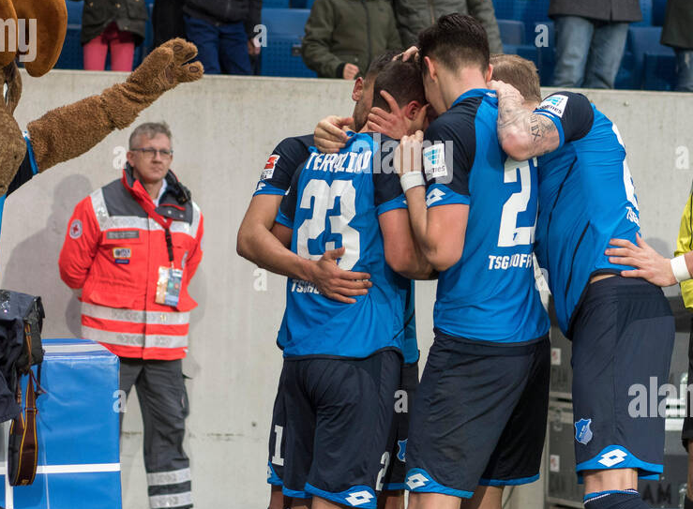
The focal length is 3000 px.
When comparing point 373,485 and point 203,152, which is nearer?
point 373,485

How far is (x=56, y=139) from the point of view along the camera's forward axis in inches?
484

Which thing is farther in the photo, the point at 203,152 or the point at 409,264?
the point at 203,152

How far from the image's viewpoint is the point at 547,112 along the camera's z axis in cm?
992

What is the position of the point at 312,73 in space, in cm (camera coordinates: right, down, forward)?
(-23, -122, 2024)

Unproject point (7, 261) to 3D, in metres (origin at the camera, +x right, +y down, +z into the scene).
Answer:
(-1.86, 0.04, 16.46)

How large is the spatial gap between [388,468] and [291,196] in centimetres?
115

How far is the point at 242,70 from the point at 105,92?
18.9 feet

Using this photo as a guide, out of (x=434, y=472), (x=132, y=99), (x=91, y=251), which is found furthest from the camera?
(x=91, y=251)

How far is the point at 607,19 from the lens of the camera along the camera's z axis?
19059mm

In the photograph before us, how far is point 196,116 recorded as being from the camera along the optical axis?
16851mm

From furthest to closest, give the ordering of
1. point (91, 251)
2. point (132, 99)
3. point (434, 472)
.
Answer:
point (91, 251) → point (132, 99) → point (434, 472)

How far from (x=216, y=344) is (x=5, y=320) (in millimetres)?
6597

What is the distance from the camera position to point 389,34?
18.0 metres

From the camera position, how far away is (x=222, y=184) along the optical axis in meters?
16.9

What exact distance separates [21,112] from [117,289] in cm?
130

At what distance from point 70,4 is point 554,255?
10.2 metres

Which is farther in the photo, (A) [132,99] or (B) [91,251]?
(B) [91,251]

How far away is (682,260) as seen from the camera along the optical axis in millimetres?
10209

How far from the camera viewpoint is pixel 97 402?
37.9 feet

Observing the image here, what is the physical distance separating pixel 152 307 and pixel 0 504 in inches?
189

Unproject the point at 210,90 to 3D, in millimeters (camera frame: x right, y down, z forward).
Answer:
(-763, -921, 16832)

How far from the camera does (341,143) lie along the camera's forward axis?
35.4 feet
